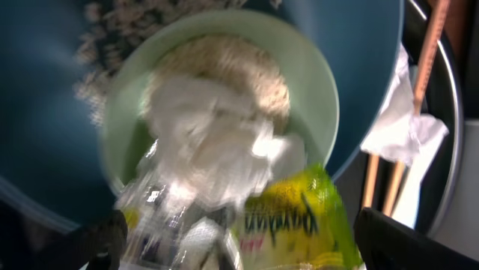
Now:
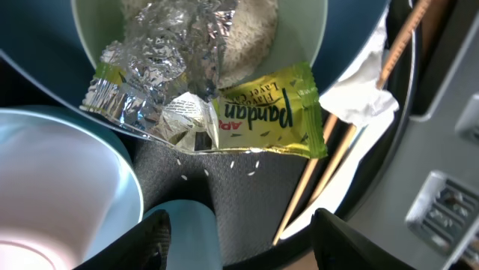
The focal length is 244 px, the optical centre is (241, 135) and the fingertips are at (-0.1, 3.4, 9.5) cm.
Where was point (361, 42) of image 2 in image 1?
[382, 91]
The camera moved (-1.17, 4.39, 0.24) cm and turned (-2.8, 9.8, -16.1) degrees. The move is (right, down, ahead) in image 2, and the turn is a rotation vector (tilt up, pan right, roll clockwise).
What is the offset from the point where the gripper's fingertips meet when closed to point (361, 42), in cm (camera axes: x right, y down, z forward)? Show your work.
In image 1: (382, 91)
Lens distortion: small
With the camera's turn undone = (382, 91) rotated by (2.8, -9.8, 16.1) degrees = (339, 115)
Parallax in y = 115 - 42 = 73 px
Pixels from centre = 115 - 135 = -20 px
Depth = (focal length * move down - pixels from centre * move ahead) / parallax = (244 * 4.39 - (-20) * 0.24) / 73 = (1071.16 - (-4.8)) / 73 = 1075.96 / 73 = 14.7 cm
Right of the camera = (x - centre x) * depth / focal length = (361 - 241) * 14.7 / 244 = 7.2 cm
Down from the camera = (y - centre y) * depth / focal length = (42 - 135) * 14.7 / 244 = -5.6 cm
From the fingertips = (right, down, depth) - fingertips = (7.2, -5.6, 14.7) - (-0.1, 3.4, 9.5) = (7.3, -9.0, 5.2) cm
Is that point where the fingertips would close? no
